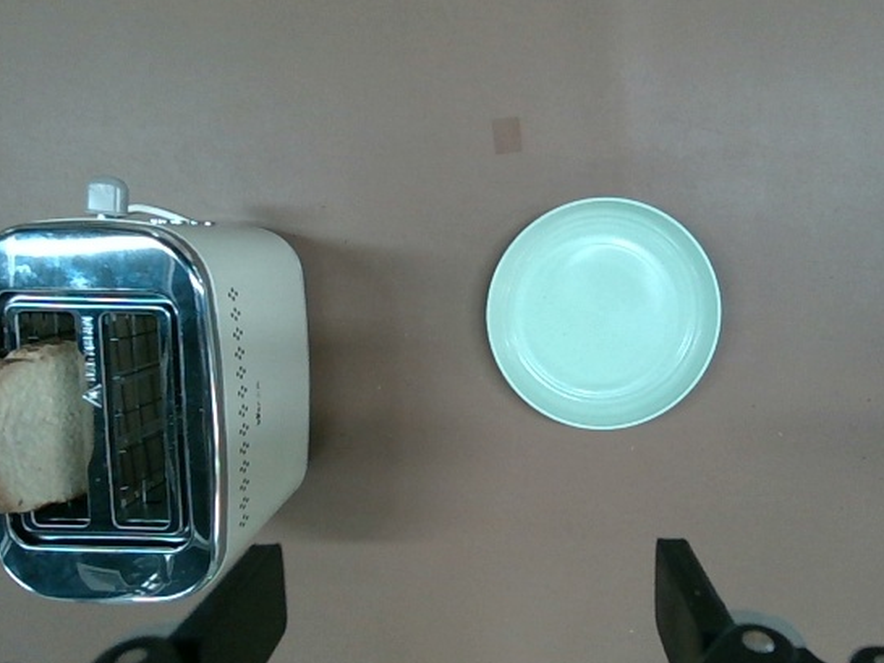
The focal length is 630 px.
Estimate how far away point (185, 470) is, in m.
0.395
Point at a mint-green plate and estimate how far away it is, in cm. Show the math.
Position in the image: (603, 302)
Edges: (488, 313), (719, 313)
Apparent size = 719 - 488 = 231 px
True size ≈ 19.8 cm
Distance = focal length · true size / apparent size = 630 · 19.8 / 231 = 54.0 cm
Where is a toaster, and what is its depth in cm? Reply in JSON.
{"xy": [182, 310], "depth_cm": 38.0}
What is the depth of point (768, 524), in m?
0.579
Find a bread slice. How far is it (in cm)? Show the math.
Position in the image: (42, 432)
Edges: (42, 344), (42, 506)
Apparent size = 506 - 344 = 162 px
True size ≈ 9.9 cm
Distance = focal length · true size / apparent size = 630 · 9.9 / 162 = 38.5 cm
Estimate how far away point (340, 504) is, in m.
0.583
